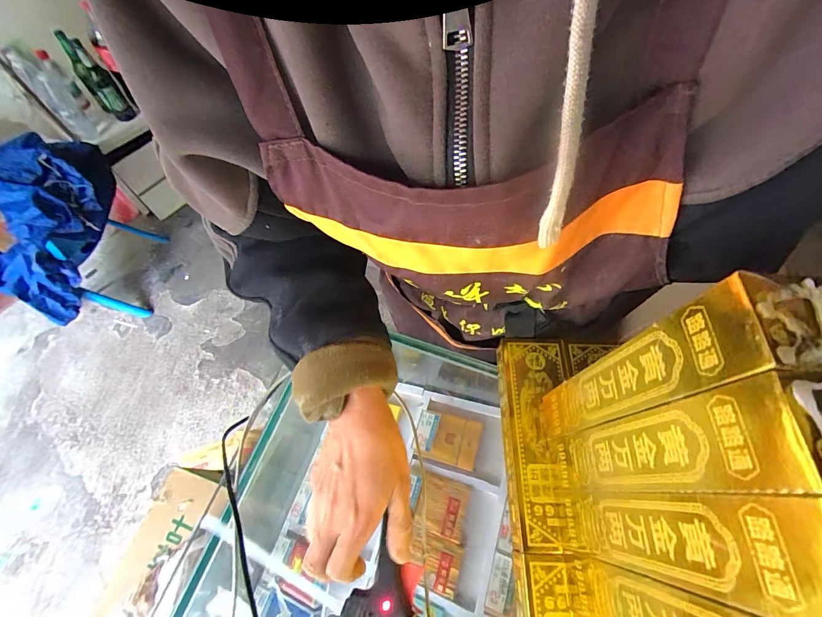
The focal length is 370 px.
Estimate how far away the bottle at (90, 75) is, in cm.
136.8
